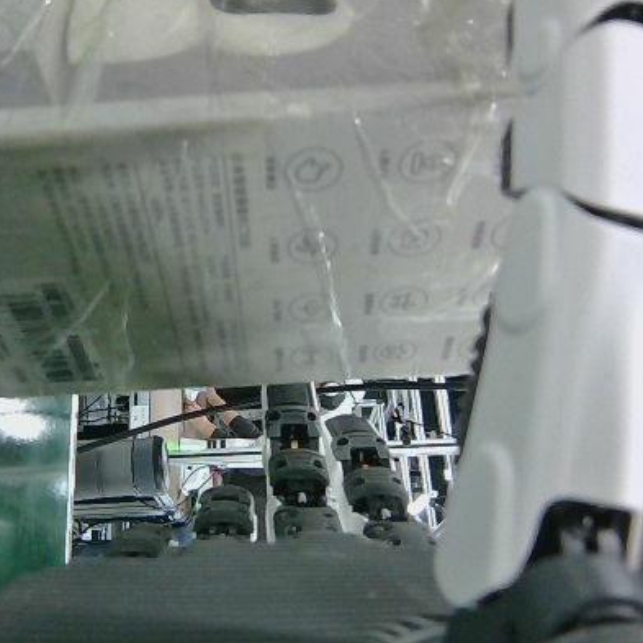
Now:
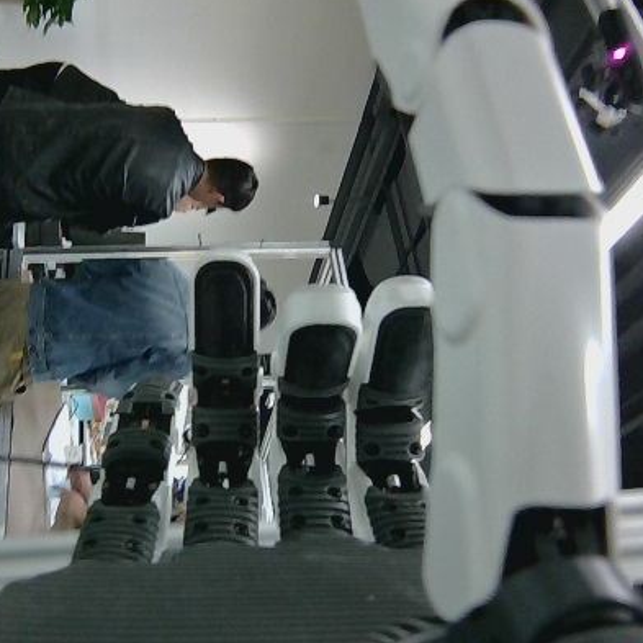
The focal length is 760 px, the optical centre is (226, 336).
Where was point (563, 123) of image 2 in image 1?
moved
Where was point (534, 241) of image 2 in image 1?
moved
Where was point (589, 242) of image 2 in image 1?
moved
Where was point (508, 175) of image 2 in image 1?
moved
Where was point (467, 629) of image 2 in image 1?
on the gripper
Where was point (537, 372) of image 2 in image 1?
moved
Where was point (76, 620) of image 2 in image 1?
on the gripper
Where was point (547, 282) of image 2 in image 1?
moved
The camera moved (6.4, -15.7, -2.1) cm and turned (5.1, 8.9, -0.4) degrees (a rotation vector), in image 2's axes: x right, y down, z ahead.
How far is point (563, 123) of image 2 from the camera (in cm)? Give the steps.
In image 1: it moved, so can't triangulate
Depth by eye ≈ 8.8 cm
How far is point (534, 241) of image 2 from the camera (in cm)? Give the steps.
In image 1: it moved, so can't triangulate
Depth by eye ≈ 8.3 cm
